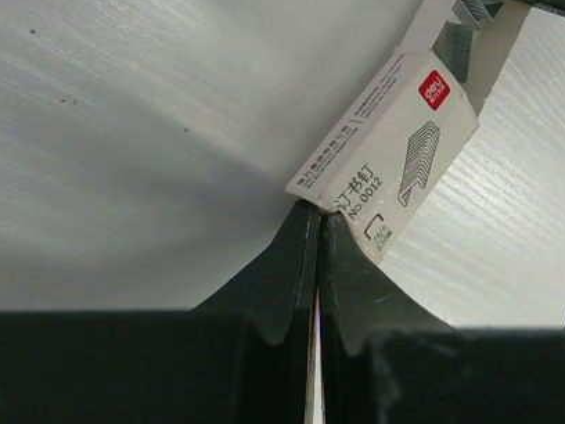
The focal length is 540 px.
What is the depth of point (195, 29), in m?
0.128
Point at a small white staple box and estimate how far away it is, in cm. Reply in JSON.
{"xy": [371, 171], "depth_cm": 14.0}
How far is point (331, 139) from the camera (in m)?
0.146
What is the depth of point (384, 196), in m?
0.143
